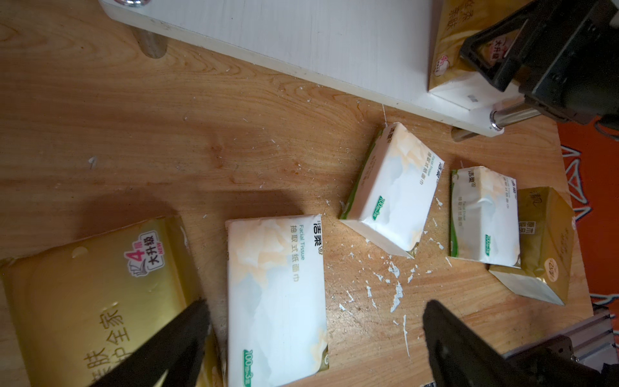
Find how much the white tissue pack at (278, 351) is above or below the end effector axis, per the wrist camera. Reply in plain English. A correction of 10.9 cm down.
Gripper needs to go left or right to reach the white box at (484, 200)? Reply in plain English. right
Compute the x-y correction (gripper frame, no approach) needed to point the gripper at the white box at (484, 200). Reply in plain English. Go 24.7 cm right and 6.8 cm down.
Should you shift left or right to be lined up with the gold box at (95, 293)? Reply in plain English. Left, as far as I can tell.
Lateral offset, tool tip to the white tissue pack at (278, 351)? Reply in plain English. Approximately 2.9 cm left.
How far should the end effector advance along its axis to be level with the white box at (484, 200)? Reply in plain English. Something like 20.7 cm.
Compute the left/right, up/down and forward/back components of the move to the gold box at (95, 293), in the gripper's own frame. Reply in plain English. It's 13.1 cm left, 2.4 cm down and 2.7 cm forward.
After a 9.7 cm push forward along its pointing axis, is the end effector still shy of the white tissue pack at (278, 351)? No
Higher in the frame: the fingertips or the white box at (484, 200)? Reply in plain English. The white box at (484, 200) is higher in the frame.
